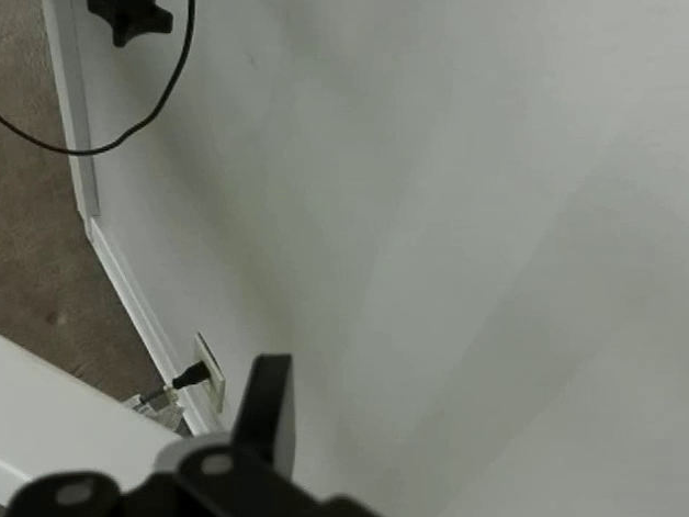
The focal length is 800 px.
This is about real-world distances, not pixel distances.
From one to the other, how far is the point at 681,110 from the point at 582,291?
11.2 cm

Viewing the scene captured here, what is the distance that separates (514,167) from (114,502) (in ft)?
1.04

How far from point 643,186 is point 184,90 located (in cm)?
54.8

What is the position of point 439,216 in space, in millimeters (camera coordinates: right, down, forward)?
(55, -24, 468)

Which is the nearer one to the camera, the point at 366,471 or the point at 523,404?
the point at 523,404

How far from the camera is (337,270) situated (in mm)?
624

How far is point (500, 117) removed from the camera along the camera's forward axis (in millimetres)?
389

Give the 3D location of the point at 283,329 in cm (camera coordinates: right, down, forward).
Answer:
(-6.0, 7.1, 79.2)

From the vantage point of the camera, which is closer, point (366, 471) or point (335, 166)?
point (335, 166)

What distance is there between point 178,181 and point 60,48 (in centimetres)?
34.5

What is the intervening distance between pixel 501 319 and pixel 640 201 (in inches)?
5.45

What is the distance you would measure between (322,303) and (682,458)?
36.5 centimetres

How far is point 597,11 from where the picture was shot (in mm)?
314

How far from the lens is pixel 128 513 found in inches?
4.39

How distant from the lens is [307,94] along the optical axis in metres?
0.56

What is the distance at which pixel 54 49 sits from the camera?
1.17 m

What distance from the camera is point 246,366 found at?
3.165 feet

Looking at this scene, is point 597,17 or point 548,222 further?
point 548,222

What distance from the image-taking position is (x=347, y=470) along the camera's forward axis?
30.90 inches

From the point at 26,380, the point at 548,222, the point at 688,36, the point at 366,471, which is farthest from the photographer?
the point at 366,471

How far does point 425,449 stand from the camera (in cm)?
61.0

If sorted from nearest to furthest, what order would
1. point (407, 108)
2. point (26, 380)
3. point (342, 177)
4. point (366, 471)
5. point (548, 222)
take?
1. point (26, 380)
2. point (548, 222)
3. point (407, 108)
4. point (342, 177)
5. point (366, 471)

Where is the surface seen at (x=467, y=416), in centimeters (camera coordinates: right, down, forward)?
(8.2, 10.5, 53.1)
